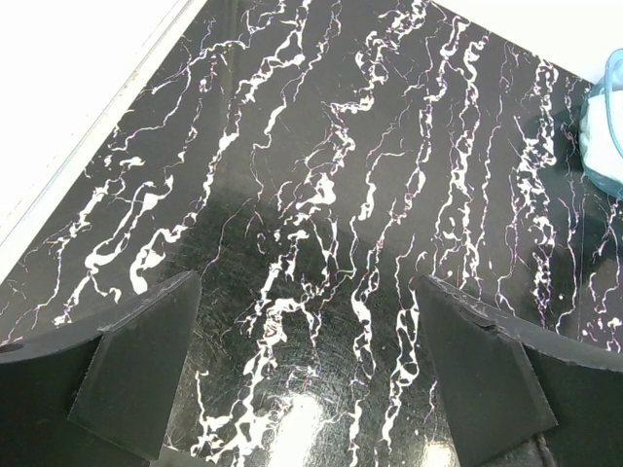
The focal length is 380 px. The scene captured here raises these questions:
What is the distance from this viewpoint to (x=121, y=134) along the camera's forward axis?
400 mm

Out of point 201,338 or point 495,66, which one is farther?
point 495,66

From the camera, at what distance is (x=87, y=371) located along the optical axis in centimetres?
7.7

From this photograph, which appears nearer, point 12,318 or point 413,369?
point 12,318

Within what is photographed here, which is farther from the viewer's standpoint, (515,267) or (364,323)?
(515,267)

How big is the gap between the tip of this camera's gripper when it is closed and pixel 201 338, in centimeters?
23.8

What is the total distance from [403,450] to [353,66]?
1.528 ft

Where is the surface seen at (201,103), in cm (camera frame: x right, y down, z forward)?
(-12.9, -15.5, 43.7)

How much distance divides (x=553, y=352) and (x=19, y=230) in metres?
0.418

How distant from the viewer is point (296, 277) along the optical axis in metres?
0.393

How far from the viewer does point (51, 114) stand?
0.375m

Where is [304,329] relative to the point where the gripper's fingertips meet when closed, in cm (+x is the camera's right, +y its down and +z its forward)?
(-0.7, 7.2, 22.7)

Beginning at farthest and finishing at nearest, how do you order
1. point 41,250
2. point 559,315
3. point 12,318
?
point 559,315, point 41,250, point 12,318

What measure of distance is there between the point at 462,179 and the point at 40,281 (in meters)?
0.481

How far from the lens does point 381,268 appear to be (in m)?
0.420

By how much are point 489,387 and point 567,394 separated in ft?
0.099

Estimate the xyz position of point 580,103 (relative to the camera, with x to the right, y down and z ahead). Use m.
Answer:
(0.435, -0.217, 0.610)

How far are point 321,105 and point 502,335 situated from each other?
17.15 inches

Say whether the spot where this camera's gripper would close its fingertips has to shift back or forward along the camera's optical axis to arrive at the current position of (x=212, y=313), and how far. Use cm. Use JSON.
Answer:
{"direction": "forward", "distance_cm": 21.1}

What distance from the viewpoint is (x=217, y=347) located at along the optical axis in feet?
1.153

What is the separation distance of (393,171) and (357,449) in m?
0.309

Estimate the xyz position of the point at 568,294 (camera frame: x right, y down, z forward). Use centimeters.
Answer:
(32.0, 7.2, 47.1)

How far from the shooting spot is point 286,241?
404 millimetres

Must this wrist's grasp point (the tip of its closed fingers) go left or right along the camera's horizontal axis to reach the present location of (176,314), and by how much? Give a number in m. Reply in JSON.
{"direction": "left", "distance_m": 0.043}

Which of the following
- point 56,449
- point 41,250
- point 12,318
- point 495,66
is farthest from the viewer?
point 495,66

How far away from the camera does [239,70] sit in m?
0.468

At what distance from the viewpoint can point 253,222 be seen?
403 mm
